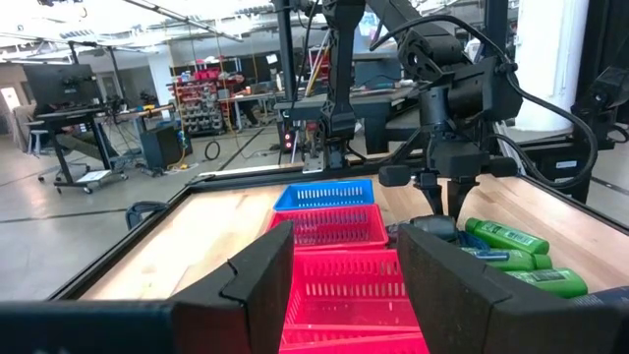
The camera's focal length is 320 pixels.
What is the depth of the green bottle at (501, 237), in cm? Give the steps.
True size ~ 10.9 cm
Edge pixels: (465, 225), (546, 252)
Size in pixels = sqrt((546 - 465)**2 + (252 - 225)**2) = 85 px
Depth = focal length * true size / size in pixels = 320 * 10.9 / 85 = 41.0 cm
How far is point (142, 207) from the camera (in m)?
0.762
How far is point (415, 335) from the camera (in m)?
0.265
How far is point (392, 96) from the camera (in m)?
1.135
